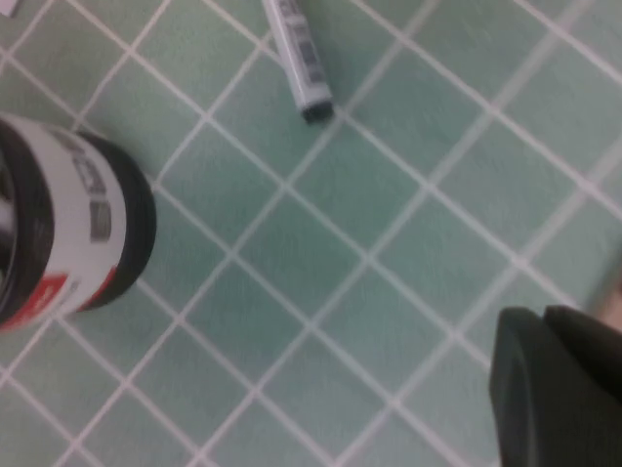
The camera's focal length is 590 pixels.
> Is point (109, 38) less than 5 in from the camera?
no
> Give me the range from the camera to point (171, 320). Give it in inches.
That's 10.9 in.
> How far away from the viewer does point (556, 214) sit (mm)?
Its depth is about 251 mm.
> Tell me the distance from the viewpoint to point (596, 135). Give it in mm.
That's 249 mm.
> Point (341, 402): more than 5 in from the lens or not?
yes
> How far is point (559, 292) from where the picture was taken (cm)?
25.1 cm from the camera.
